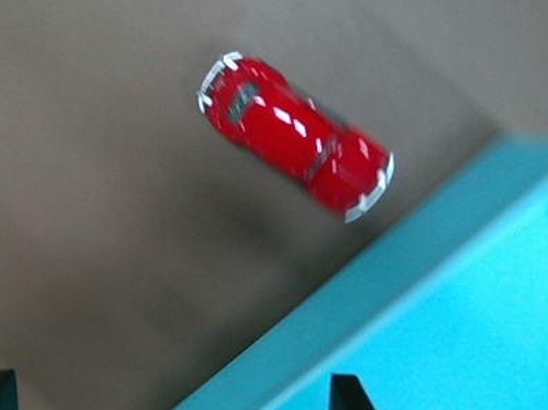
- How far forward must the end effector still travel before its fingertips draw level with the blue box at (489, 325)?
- Approximately 15.9 centimetres.
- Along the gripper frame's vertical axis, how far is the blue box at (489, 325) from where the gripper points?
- For the arm to point straight at the blue box at (489, 325), its up/down shift in the gripper's frame is 4.1 centimetres down.
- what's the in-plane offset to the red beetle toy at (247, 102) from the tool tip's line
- Adjust 3.1 centimetres to the right and 9.5 centimetres up.
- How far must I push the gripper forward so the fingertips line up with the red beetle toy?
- The red beetle toy is 14.1 centimetres ahead.
